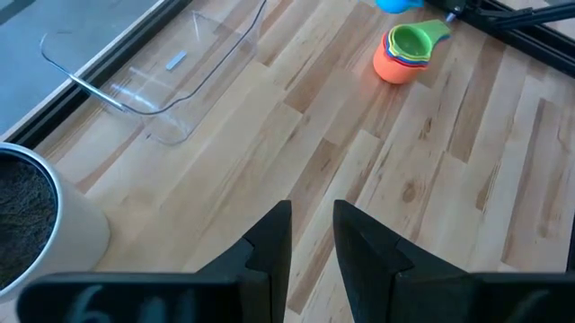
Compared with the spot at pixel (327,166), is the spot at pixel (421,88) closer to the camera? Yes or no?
No
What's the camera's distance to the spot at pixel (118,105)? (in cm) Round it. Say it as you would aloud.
Thirty-four centimetres
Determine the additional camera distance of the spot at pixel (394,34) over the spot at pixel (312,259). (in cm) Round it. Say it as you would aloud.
Seven centimetres
